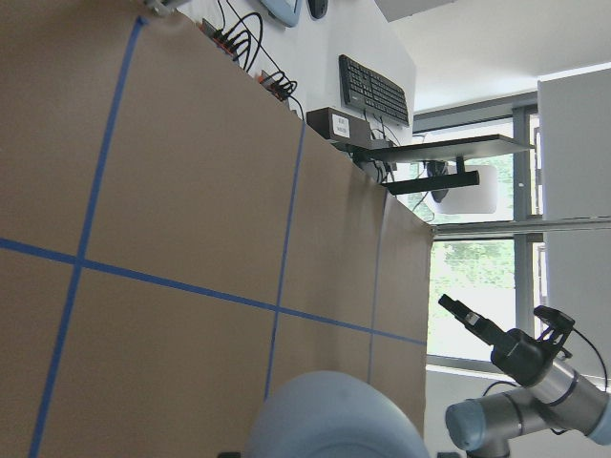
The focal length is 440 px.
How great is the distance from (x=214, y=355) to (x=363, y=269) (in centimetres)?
44.5

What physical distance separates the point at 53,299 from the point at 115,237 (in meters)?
0.098

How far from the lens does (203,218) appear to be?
66.0 centimetres

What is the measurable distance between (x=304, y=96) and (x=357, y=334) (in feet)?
2.082

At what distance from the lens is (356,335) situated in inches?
38.26

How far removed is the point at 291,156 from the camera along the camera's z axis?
32.76 inches

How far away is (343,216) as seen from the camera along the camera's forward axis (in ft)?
3.149

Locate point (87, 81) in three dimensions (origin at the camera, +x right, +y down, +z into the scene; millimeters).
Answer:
(-249, -171, 505)

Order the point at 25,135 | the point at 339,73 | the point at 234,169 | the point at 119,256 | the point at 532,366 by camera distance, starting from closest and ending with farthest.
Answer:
the point at 25,135 → the point at 119,256 → the point at 234,169 → the point at 532,366 → the point at 339,73

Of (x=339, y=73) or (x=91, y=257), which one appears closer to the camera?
(x=91, y=257)

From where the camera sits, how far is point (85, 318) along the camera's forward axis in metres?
0.501

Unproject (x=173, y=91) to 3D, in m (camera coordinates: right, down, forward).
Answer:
(-0.183, -0.193, 0.613)

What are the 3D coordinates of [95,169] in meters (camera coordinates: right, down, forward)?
(-0.242, -0.071, 0.512)

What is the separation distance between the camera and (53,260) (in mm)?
470

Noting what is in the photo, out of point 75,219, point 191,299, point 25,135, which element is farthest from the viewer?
point 191,299

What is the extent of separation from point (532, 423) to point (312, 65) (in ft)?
3.339

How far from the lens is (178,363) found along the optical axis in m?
0.618

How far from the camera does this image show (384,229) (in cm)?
109.7

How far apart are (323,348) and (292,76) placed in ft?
2.278

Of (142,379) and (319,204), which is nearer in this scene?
(142,379)

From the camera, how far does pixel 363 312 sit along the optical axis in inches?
39.56

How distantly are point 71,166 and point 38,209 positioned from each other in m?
0.060

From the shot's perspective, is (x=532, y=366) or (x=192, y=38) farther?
(x=532, y=366)
